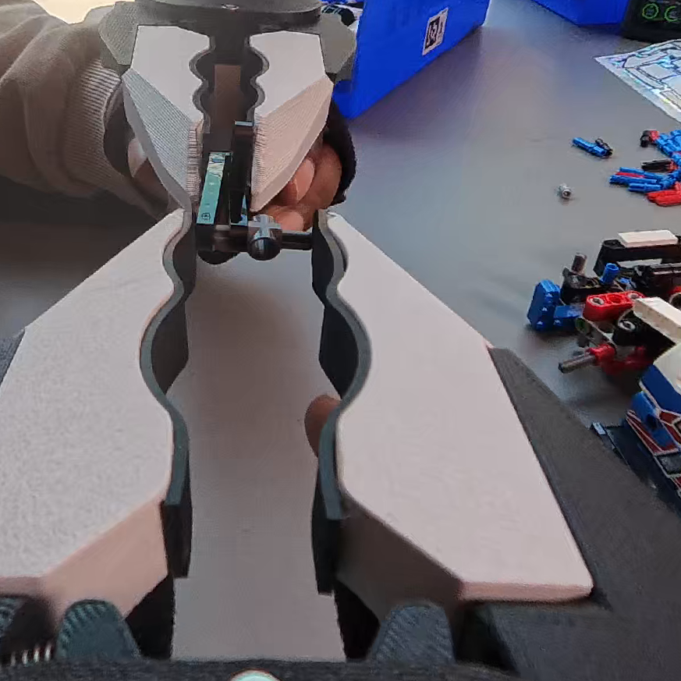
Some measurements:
Q1. Camera distance of the spot at (x=487, y=416)?
A1. 0.09 m

Q2. What's the depth to the spot at (x=585, y=510)?
A2. 0.08 m

Q3. Out of the spot at (x=460, y=353) and the spot at (x=353, y=132), which one is the farther away?
A3. the spot at (x=353, y=132)

